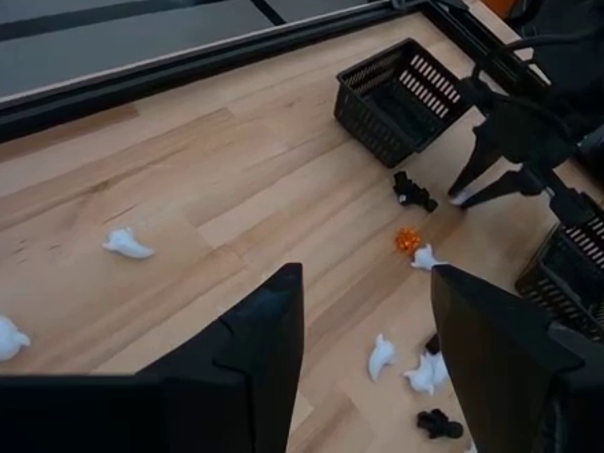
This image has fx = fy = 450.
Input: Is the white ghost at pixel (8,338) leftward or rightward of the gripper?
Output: Left
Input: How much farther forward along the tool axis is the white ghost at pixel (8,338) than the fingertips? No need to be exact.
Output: Approximately 12 cm
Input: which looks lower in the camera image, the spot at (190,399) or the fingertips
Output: The spot at (190,399)
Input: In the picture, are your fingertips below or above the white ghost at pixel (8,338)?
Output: Above
